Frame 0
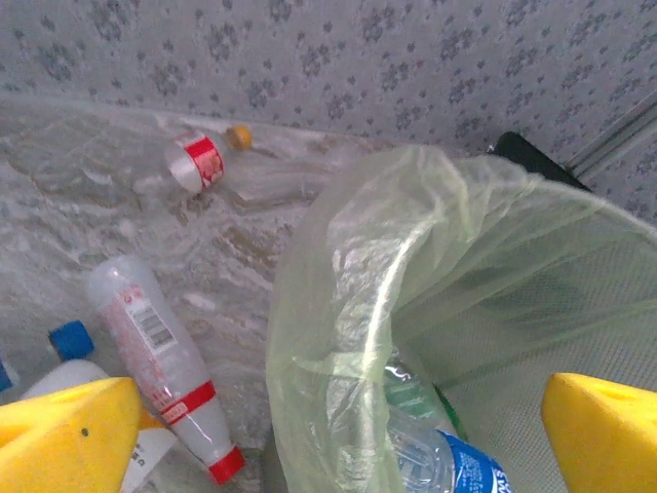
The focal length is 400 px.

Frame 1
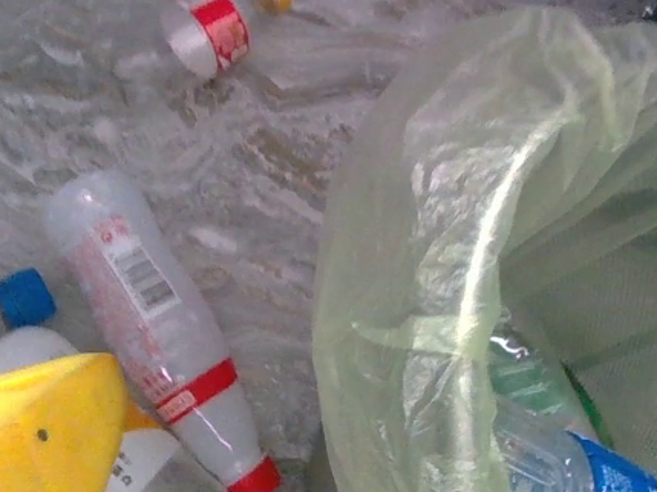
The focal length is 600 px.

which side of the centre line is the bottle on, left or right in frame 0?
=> left
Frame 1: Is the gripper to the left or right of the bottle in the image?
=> right
